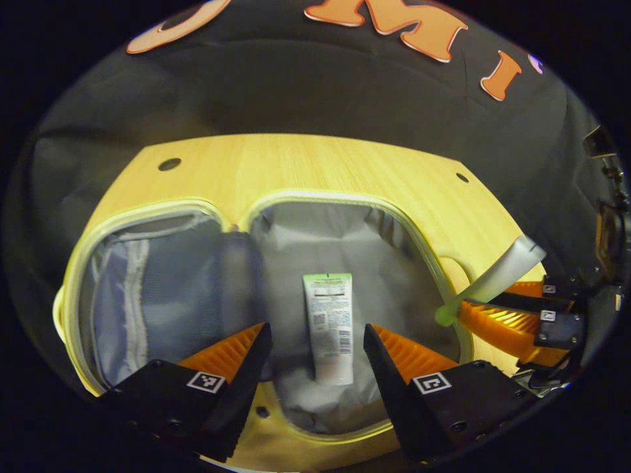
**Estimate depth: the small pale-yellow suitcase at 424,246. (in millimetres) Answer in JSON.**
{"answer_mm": 238}

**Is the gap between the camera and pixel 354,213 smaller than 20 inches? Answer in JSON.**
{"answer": true}

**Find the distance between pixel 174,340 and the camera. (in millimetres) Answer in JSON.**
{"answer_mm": 141}

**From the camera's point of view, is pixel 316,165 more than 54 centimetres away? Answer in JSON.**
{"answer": false}

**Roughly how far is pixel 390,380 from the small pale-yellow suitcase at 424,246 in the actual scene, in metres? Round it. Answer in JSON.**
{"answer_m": 0.20}

